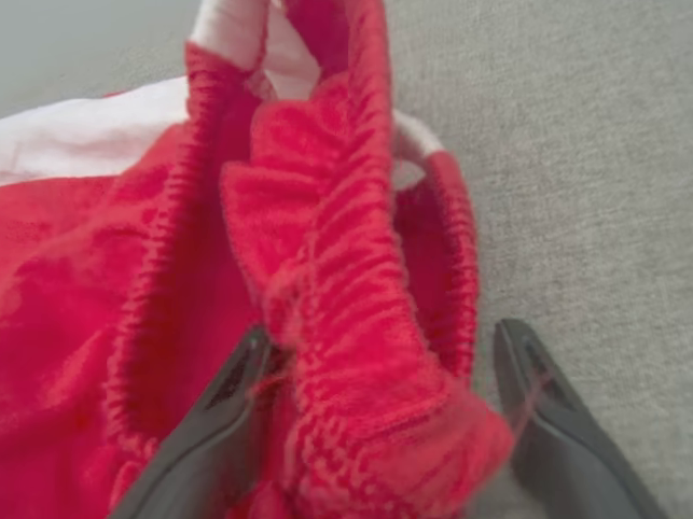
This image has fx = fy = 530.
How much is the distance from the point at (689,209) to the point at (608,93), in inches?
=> 1.5 in or so.
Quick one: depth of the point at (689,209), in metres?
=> Somewhere near 0.095 m.
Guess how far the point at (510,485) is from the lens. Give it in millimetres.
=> Roughly 82 mm.
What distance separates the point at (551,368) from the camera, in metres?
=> I'd say 0.084 m.
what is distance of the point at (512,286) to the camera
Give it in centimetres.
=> 10.2 cm or so.
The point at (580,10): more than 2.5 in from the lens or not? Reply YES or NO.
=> YES
